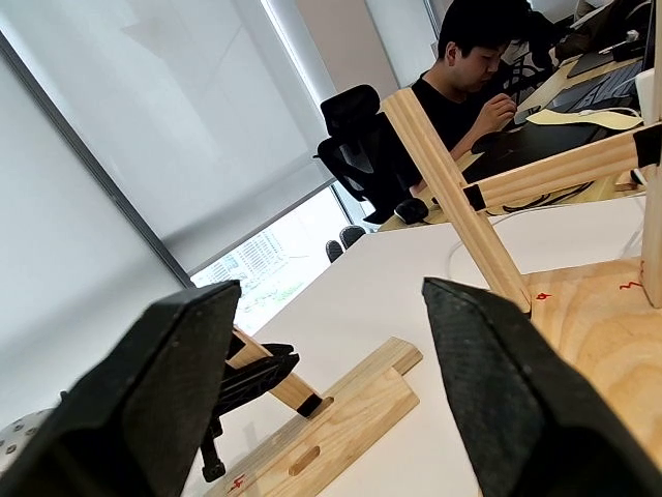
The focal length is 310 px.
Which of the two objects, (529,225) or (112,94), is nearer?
(529,225)

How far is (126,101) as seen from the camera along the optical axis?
121.2 centimetres

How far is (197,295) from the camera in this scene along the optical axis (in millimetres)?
77

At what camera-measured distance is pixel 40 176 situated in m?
1.058

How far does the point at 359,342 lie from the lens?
40.0cm

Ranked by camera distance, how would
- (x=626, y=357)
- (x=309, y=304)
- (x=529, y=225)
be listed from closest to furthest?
(x=626, y=357), (x=529, y=225), (x=309, y=304)

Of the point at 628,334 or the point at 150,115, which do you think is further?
the point at 150,115

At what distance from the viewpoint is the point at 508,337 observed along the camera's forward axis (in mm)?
61

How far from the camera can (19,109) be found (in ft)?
3.356

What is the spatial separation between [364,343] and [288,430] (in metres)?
0.133

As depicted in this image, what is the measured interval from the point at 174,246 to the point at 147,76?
2.246 feet

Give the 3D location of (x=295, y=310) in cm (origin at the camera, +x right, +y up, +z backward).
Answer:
(-6.6, -8.0, -58.7)

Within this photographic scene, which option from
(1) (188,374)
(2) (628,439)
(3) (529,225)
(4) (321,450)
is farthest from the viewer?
(3) (529,225)

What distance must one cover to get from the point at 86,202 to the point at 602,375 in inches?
56.70

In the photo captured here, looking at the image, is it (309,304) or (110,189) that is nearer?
(309,304)

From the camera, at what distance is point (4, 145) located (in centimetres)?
100.2

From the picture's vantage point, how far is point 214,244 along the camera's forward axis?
141.7 centimetres

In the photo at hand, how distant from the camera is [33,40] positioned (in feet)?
3.406

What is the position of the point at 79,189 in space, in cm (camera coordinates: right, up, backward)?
(-89.8, 27.6, -112.2)

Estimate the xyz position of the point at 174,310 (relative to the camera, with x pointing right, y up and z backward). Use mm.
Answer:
(-34, -9, -69)

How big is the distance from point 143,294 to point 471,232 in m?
1.300

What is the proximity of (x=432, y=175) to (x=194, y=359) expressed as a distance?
249 millimetres
